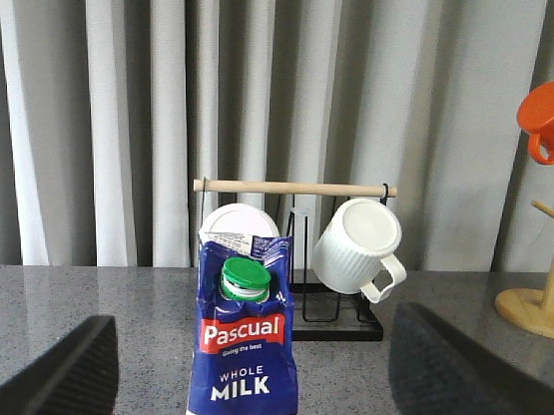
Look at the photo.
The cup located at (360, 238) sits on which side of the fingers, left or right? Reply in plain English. To bring the tool in line with the cup located at (360, 238), nudge it right.
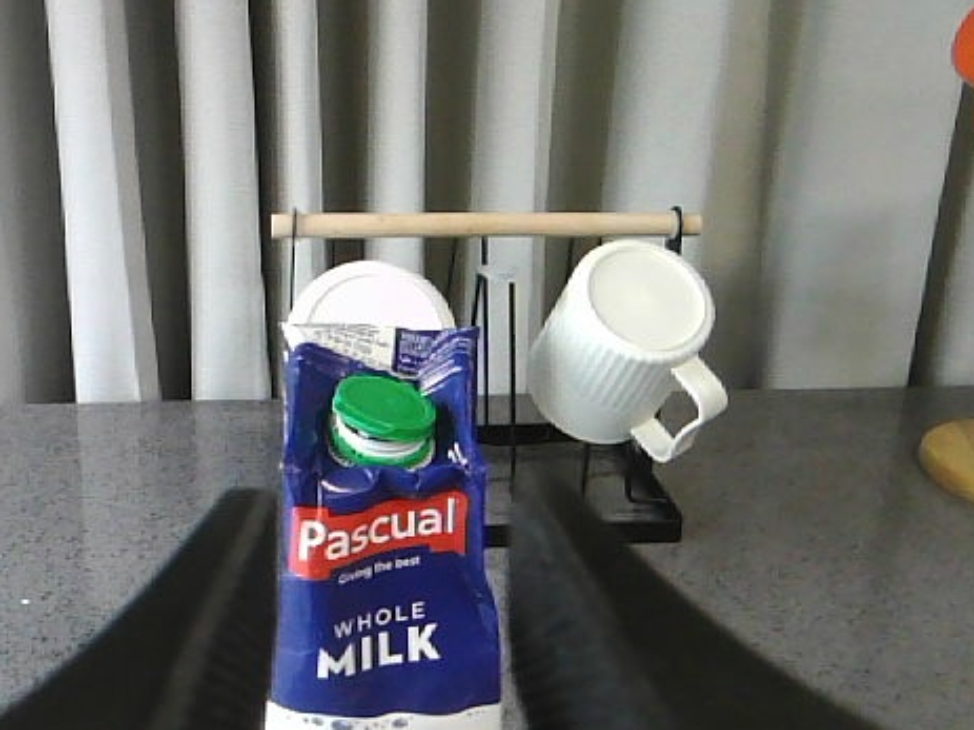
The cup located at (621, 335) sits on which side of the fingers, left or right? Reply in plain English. To bring the tool in line with the cup located at (621, 335), nudge it right.
